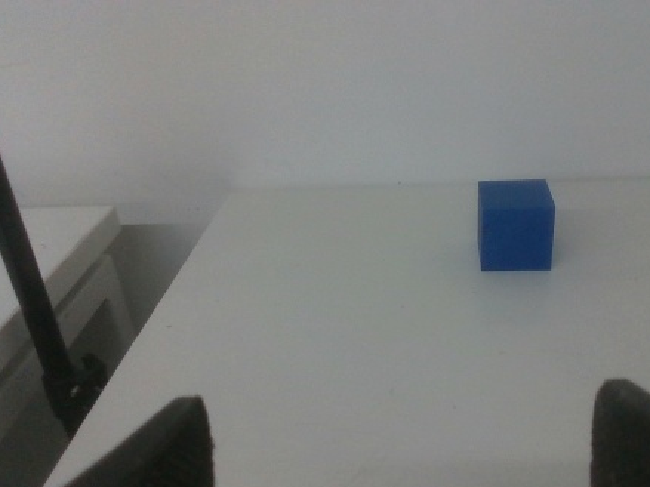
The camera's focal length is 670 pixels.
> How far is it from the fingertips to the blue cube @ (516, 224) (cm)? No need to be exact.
Distance is 35 centimeters.
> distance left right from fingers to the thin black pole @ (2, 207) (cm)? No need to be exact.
Probably 23 centimeters left.
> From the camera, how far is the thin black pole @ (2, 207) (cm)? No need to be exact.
I'd say 41 centimeters.
